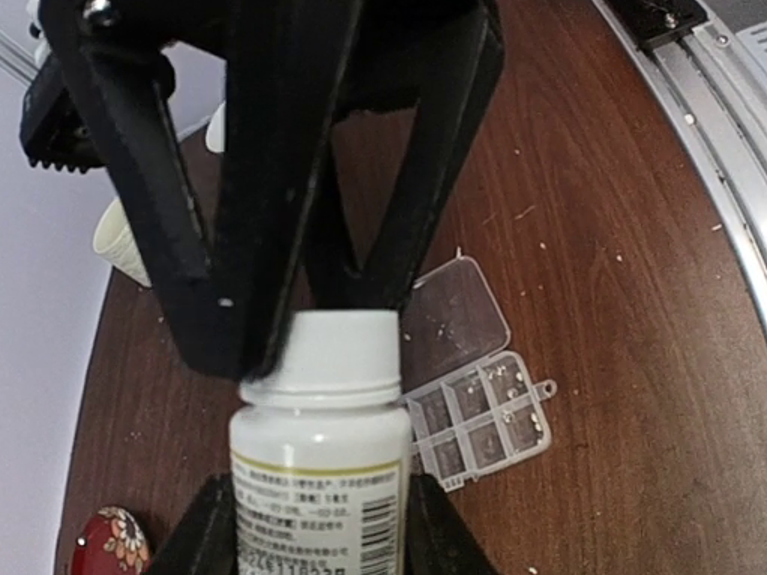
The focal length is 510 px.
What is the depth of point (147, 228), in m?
0.07
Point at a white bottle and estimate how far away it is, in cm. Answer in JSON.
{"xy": [323, 434], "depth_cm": 7.3}
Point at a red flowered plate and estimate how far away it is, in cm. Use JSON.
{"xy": [110, 554], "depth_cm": 41.5}
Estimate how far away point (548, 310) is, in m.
0.30
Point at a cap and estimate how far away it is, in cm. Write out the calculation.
Pixel: (339, 358)
Endpoints: (318, 311), (320, 407)
Size in pixels = sqrt((320 - 318)**2 + (407 - 311)**2) = 96 px
Real size ~ 1.5 cm
Distance = focal length * real size / size in pixels = 510 * 1.5 / 96 = 8.0 cm
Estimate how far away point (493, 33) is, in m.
0.11
